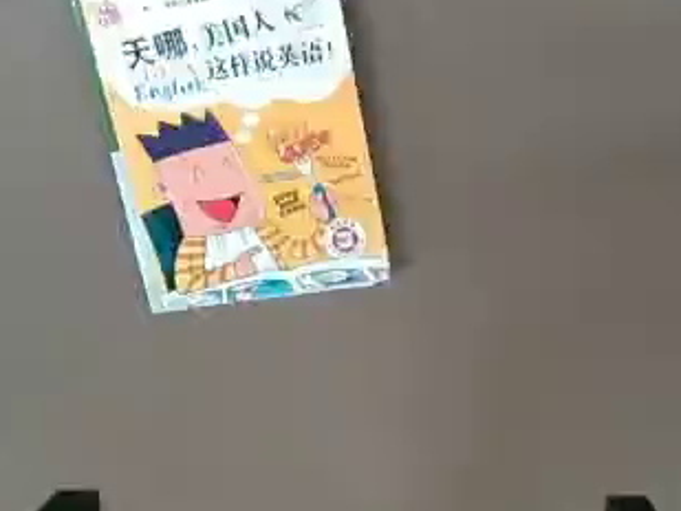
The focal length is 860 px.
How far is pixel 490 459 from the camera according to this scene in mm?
703

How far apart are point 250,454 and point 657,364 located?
13.39 inches

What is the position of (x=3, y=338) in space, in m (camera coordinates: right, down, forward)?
(-0.270, 0.066, 0.710)

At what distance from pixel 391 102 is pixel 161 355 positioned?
0.904 feet

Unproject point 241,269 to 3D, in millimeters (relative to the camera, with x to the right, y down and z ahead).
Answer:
(-72, 10, 642)

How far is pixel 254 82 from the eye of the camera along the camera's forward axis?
23.42 inches

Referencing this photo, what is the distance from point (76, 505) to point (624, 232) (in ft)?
1.815

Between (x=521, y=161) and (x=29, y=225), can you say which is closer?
(x=521, y=161)

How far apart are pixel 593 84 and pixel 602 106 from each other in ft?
0.057

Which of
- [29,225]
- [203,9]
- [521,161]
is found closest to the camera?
[203,9]

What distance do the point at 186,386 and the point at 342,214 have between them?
205mm

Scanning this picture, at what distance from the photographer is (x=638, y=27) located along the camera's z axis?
0.581m

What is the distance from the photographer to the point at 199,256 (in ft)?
2.109

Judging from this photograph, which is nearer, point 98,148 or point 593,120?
point 593,120

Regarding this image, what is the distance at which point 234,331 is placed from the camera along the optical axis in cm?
68.7

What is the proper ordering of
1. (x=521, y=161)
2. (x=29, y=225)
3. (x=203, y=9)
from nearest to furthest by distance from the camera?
1. (x=203, y=9)
2. (x=521, y=161)
3. (x=29, y=225)

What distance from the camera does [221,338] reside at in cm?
69.0

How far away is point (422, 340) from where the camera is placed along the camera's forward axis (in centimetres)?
67.4

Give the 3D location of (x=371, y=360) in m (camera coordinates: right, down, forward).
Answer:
(0.026, 0.083, 0.684)

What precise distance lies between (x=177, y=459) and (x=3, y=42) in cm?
35.6

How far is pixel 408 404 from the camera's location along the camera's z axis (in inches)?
27.32

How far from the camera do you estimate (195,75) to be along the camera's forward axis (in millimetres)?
597

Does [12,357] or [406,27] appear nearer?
[406,27]
